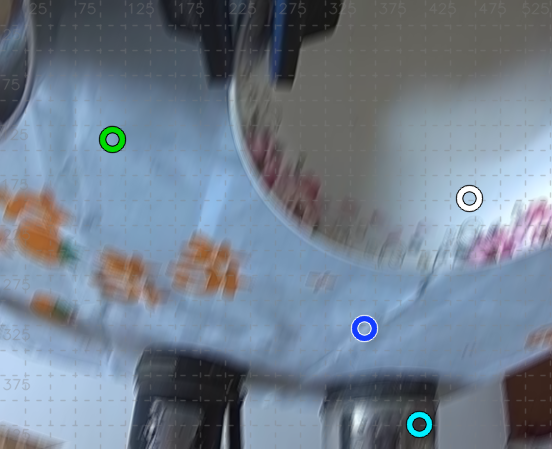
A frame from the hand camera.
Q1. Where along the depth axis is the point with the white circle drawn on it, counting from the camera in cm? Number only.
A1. 18.7

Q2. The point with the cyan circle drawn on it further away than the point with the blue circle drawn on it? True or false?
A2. True.

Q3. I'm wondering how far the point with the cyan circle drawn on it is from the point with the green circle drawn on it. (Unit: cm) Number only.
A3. 50.8

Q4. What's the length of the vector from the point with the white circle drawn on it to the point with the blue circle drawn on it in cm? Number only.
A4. 22.3

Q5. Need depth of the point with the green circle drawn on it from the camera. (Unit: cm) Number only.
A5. 20.7

